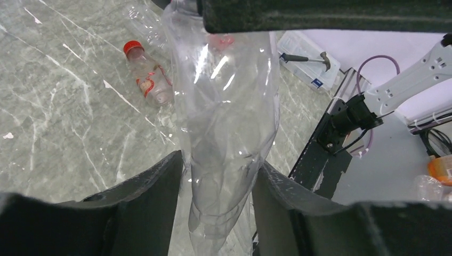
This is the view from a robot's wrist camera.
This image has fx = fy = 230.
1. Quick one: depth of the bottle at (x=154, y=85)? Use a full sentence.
The distance from the camera to the bottle at (x=154, y=85) is 44.4 centimeters.
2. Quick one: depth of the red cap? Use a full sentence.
The distance from the camera to the red cap is 48.0 centimeters.
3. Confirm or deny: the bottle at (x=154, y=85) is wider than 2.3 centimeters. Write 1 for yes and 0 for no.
1
